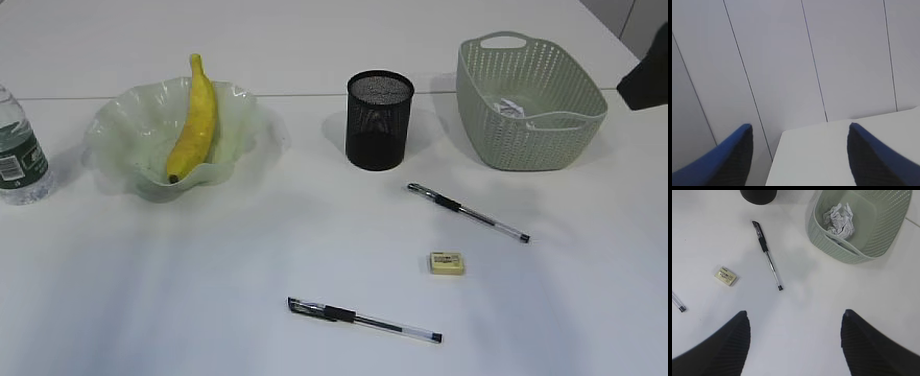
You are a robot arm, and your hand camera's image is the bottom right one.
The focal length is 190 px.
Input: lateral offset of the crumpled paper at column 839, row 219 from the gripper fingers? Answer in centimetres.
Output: right: 9.5 cm
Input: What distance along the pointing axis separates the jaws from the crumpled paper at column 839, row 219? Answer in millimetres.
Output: 296 mm
